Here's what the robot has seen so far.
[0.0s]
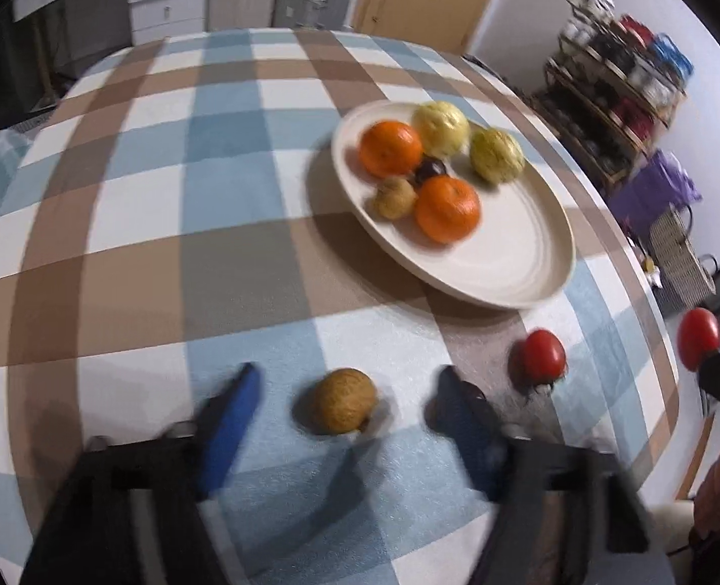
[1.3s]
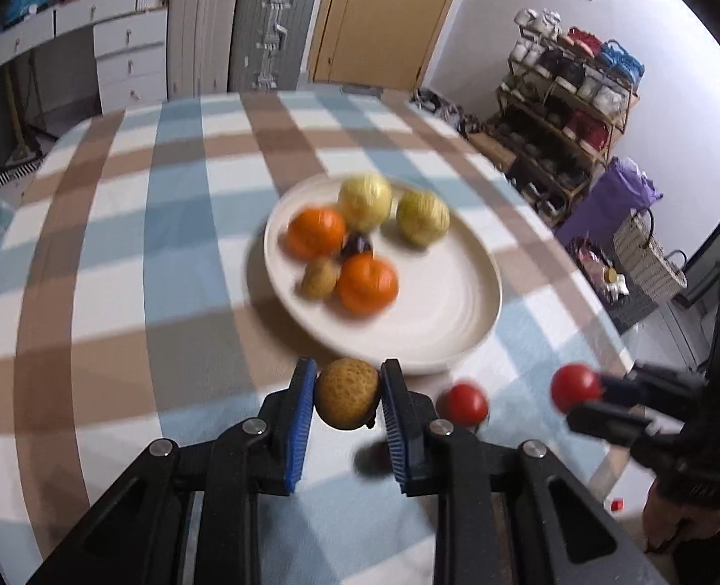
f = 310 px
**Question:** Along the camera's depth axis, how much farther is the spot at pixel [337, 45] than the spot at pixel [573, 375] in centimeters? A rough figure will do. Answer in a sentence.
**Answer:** The depth gap between the spot at pixel [573, 375] and the farther spot at pixel [337, 45] is 149 cm.

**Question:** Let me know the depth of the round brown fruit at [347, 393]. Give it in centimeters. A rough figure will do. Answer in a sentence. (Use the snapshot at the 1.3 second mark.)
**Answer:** The round brown fruit at [347, 393] has a depth from the camera of 11 cm.

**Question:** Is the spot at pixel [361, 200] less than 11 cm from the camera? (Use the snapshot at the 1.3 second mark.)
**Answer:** no

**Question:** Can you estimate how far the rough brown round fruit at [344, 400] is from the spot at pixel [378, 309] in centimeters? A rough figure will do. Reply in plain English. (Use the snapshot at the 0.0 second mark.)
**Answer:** Straight-line distance, the spot at pixel [378, 309] to the rough brown round fruit at [344, 400]: 6 cm.

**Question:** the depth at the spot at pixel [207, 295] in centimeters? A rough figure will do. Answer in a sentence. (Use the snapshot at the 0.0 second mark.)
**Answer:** Seen from the camera, the spot at pixel [207, 295] lies at a depth of 14 cm.

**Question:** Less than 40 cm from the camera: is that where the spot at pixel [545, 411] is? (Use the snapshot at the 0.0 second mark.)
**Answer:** yes

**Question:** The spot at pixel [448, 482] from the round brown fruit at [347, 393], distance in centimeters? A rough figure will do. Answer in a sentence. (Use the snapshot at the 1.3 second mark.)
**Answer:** The spot at pixel [448, 482] and the round brown fruit at [347, 393] are 5 cm apart.

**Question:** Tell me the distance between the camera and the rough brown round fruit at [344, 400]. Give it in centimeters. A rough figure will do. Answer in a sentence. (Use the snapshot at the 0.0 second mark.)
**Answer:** Along the camera's viewing axis, the rough brown round fruit at [344, 400] is 11 cm out.

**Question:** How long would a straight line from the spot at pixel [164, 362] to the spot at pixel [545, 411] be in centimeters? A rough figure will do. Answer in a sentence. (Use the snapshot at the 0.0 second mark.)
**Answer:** The 3D distance between the spot at pixel [164, 362] and the spot at pixel [545, 411] comes to 22 cm.

